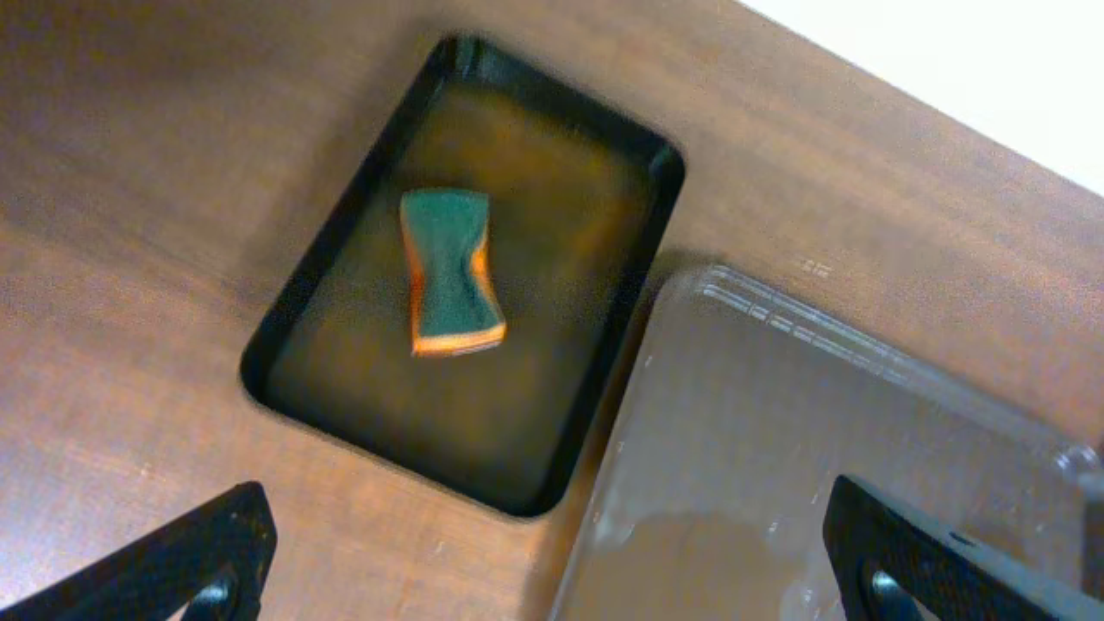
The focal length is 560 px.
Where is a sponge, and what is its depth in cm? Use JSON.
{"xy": [457, 325], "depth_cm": 33.3}
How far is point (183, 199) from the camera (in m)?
0.34
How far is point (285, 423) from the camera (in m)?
0.32
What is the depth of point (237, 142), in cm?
35.7
